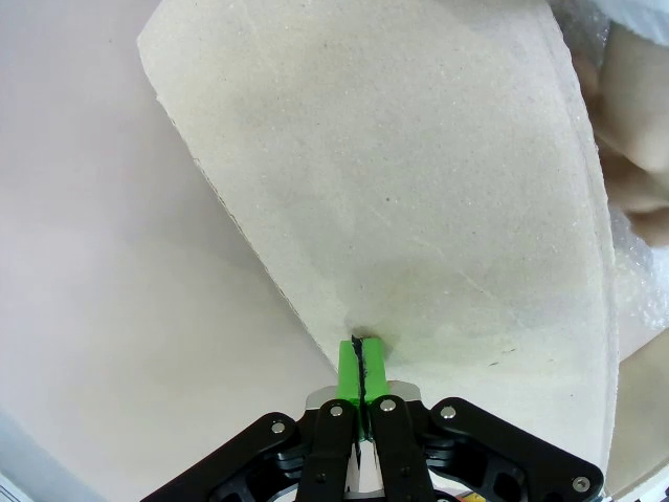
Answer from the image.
- What's the distance to the point at (x=113, y=402) from the camera position (cm)?
- 24.2 cm
- Please tell me the depth of the point at (x=427, y=337) as seen from the camera. Answer in cm.
- 14.4 cm
- Estimate the distance from the camera to the point at (x=440, y=82). Answer in cm.
- 9.6 cm
